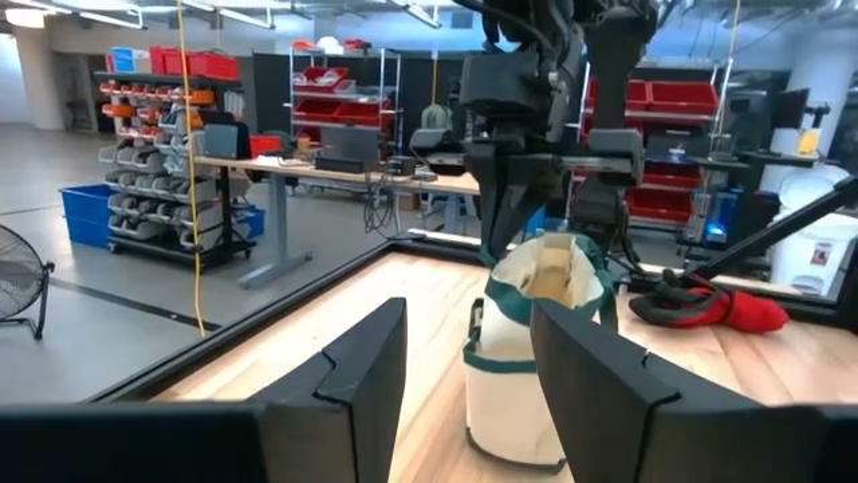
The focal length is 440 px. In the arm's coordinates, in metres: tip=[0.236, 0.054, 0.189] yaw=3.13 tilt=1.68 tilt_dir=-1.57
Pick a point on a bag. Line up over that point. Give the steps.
Bag: at (511, 427)
Spot straight below the gripper: below the image
Gap right in the image ~ 0.057 m
Gap up in the image ~ 0.160 m
Image right, in the arm's axes = (cos(yaw), sin(yaw)) = (cos(3.13), sin(3.13)) = (-1.000, 0.012)
Image up, in the arm's axes = (-sin(yaw), cos(yaw)) = (-0.012, -1.000)
Move = gap right * image right + gap up * image up = 0.057 * (-1.000, 0.012) + 0.160 * (-0.012, -1.000) = (-0.059, -0.159) m
Goal = tip + move = (0.236, 0.054) + (-0.059, -0.159) = (0.177, -0.105) m
Distance to move = sqrt((-0.059)**2 + (-0.159)**2) = 0.170 m
Lined up already (within 0.02 m)? 0.170 >= 0.02, so no
